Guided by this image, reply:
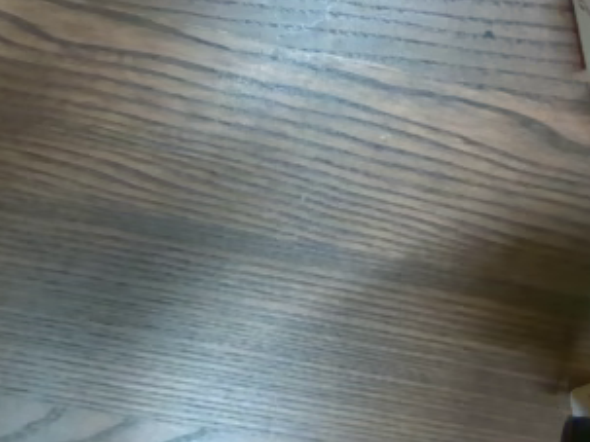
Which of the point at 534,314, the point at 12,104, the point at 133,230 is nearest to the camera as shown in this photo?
the point at 12,104

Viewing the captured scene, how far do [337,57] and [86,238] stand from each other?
118 millimetres

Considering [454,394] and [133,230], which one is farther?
[454,394]

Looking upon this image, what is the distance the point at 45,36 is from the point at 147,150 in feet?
0.18

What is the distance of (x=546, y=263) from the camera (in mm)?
278

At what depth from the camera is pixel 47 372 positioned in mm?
252

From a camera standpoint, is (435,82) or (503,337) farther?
(503,337)

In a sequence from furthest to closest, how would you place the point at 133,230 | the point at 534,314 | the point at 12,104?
the point at 534,314 > the point at 133,230 > the point at 12,104

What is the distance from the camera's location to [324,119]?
244mm

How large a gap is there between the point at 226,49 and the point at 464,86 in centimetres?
9.2

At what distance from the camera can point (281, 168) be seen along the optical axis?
246 millimetres

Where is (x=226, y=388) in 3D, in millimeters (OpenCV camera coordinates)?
(-30, 72, 268)

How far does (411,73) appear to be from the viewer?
245 mm

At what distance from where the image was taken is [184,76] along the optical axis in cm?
23.0

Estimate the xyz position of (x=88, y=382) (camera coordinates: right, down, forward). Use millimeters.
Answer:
(-87, 68, 256)

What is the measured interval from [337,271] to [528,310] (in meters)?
0.09

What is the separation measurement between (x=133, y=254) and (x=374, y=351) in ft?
0.36

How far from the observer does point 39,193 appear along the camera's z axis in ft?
0.76

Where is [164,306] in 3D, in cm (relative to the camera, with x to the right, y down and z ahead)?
(-5.3, 3.5, 25.3)

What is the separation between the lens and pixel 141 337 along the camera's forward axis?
0.836ft

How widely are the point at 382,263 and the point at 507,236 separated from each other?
0.05 meters

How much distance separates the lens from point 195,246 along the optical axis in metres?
0.25
